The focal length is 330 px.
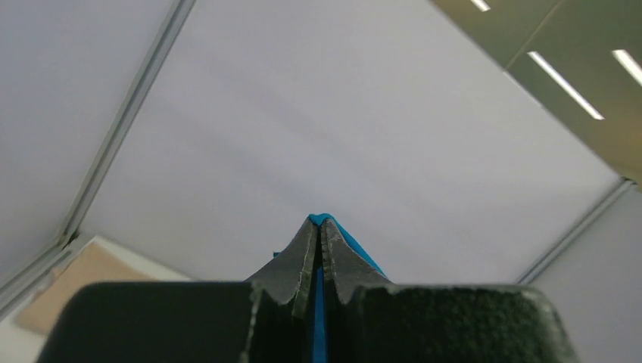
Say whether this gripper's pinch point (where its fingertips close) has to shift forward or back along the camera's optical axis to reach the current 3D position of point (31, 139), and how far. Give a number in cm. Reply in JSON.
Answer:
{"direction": "forward", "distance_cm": 36.6}

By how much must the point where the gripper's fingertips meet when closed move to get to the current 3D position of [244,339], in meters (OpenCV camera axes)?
(-0.006, -0.004, -0.118)

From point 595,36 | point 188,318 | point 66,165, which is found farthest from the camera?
point 595,36

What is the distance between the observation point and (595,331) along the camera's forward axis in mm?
884

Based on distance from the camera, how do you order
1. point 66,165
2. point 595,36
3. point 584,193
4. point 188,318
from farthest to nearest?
1. point 584,193
2. point 595,36
3. point 66,165
4. point 188,318

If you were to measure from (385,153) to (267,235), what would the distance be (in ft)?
1.28

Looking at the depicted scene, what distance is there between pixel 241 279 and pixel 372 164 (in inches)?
19.61

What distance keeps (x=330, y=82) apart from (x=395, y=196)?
353 mm

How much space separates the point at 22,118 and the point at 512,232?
3.801 feet

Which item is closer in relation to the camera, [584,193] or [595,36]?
[595,36]

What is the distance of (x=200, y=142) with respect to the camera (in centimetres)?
80.3

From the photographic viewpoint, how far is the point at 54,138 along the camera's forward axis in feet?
1.89

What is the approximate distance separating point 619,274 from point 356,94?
0.89 metres

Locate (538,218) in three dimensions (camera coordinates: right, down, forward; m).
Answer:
(0.648, 0.105, 0.978)

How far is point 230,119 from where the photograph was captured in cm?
79.1

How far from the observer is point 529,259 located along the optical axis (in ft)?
3.37

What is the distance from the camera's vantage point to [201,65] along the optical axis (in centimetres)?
74.4

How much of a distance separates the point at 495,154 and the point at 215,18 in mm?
782

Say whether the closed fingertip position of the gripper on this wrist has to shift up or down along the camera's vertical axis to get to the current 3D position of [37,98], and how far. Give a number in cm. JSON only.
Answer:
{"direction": "up", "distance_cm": 14.5}

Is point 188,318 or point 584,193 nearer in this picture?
point 188,318

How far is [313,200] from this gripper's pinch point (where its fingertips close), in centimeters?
73.4

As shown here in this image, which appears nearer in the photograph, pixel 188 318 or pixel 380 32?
pixel 188 318

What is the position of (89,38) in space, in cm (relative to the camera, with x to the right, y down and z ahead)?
(-37.5, -23.2, 51.9)

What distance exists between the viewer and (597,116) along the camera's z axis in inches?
34.28

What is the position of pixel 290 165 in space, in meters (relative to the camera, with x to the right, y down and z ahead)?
(-0.088, -0.049, 0.843)

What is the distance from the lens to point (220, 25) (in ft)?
2.36

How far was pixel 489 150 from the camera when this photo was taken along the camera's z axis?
0.88m
